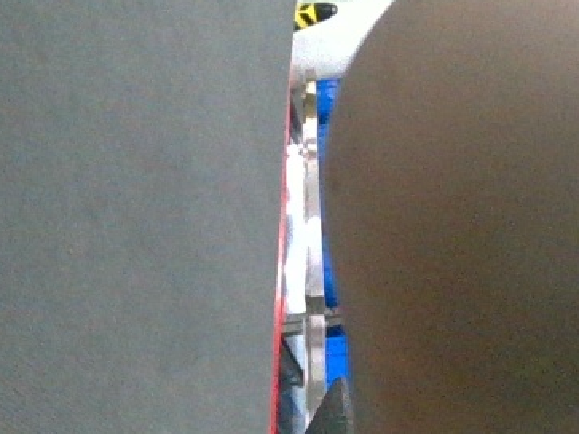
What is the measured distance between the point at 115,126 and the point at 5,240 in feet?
0.47

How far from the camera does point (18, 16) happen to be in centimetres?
33.2

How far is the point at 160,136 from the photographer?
476mm

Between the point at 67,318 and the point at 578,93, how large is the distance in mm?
307

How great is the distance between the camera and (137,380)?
0.37 m

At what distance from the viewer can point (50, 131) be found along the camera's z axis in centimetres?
33.6

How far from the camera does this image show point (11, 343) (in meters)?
0.27

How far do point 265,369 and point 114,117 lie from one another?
0.30m

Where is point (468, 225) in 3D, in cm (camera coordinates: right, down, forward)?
(1.3, 0.1, 4.4)

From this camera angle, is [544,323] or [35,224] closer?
[544,323]

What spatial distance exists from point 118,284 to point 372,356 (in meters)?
0.34

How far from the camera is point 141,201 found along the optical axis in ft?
1.39

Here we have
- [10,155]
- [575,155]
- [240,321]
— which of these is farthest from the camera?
[240,321]

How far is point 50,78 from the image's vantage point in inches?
13.67

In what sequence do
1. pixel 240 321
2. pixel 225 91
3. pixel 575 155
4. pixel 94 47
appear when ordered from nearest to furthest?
pixel 575 155, pixel 94 47, pixel 240 321, pixel 225 91

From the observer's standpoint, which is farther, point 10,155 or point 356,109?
point 10,155

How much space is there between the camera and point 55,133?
13.41 inches

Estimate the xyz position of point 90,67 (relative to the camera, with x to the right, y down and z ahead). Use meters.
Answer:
(-0.117, -0.089, 0.394)

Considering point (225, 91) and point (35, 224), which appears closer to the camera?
point (35, 224)

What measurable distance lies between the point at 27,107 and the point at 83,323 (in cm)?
10.9

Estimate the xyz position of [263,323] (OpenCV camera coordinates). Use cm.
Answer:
(-2.4, 10.4, 63.0)

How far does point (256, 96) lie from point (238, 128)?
0.11m

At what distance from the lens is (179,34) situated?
0.56 metres
